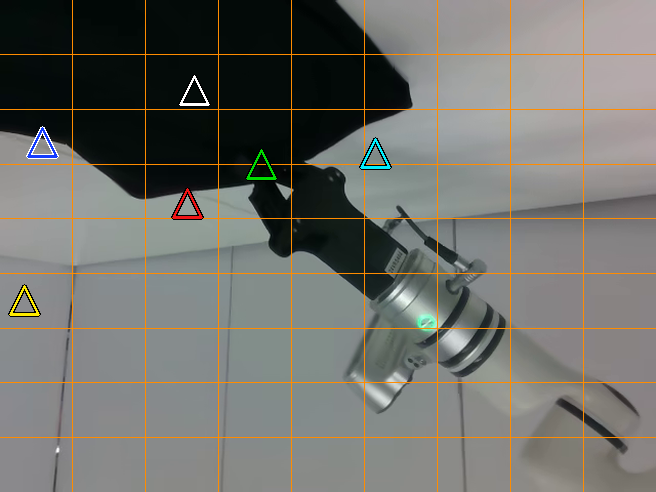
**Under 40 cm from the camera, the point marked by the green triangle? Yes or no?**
No.

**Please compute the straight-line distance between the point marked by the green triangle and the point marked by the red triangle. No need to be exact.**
27 cm.

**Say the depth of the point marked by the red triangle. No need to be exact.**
75 cm.

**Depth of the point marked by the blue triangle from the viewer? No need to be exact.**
54 cm.

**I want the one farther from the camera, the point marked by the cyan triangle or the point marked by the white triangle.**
The point marked by the cyan triangle.

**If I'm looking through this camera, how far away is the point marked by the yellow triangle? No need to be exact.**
113 cm.

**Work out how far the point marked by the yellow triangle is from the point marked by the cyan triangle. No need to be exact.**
84 cm.

